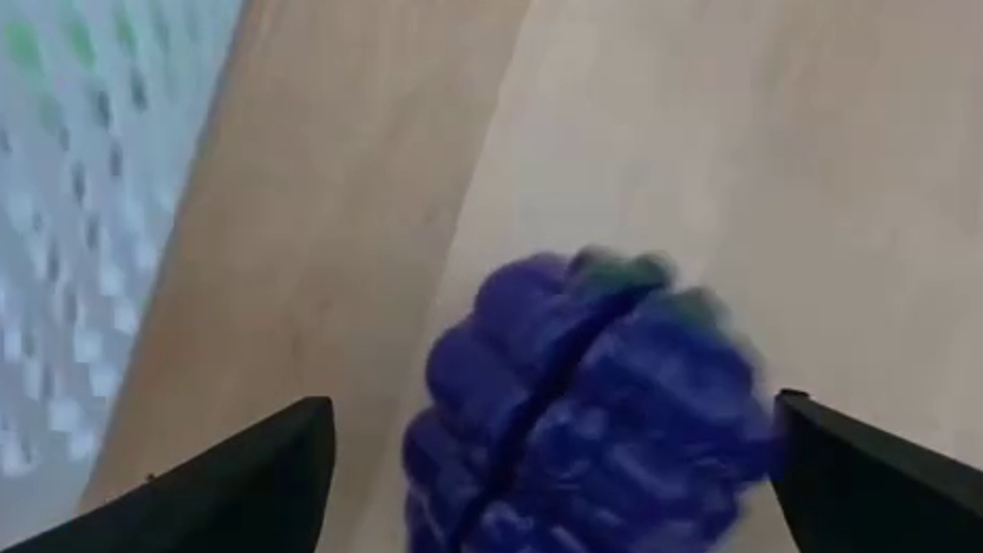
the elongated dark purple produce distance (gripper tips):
2.0 cm
